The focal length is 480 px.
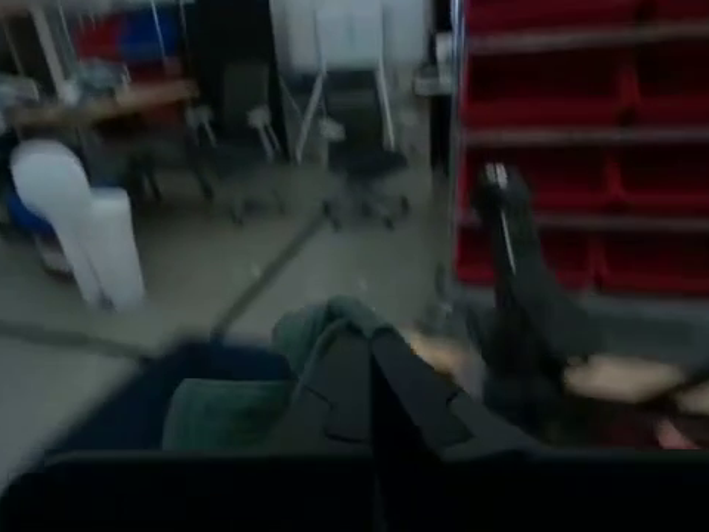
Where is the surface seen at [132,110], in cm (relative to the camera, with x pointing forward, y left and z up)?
(350.0, 167.0, 116.9)

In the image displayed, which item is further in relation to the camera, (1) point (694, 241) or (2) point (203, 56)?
(2) point (203, 56)

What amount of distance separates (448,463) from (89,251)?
2.794 meters

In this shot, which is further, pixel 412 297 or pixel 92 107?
pixel 92 107

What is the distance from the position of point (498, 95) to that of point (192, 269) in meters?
2.004

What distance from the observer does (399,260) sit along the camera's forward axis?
2897 millimetres

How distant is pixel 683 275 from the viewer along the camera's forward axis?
6.194ft

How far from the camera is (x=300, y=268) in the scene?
2.880 m

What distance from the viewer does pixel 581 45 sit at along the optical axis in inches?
67.10

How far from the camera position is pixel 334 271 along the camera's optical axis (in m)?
2.823

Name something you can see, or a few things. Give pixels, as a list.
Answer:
- dark green garment (299, 333)

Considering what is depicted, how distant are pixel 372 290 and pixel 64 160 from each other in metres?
1.717

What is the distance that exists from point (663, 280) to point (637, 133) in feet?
1.863

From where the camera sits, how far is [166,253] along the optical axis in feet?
10.391

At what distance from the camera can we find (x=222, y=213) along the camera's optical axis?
12.214 feet

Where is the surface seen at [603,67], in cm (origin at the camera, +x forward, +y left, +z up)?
(177.0, -89.9, 72.0)

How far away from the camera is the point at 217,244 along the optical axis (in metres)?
3.238

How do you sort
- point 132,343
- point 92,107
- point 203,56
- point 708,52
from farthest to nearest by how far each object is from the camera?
point 203,56 > point 92,107 > point 132,343 > point 708,52
